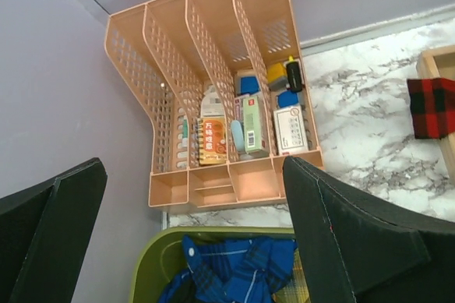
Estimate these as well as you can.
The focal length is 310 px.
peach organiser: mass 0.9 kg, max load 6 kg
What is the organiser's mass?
0.9 kg
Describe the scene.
A peach-coloured plastic organiser with slotted dividers sits on a marble-patterned surface and holds small boxes and other items. Below it is a green bin with blue plaid fabric inside, and a red and black checked cloth hangs over a wooden edge at the right. Two dark gripper jaws reach in from the bottom of the view.
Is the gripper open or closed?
The gripper is open, with a wide gap between its two dark jaws.
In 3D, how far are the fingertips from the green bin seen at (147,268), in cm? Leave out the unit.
39.0
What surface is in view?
There is a white surface with grey marble-like veining.
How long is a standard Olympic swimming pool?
An Olympic swimming pool is 50 metres long.
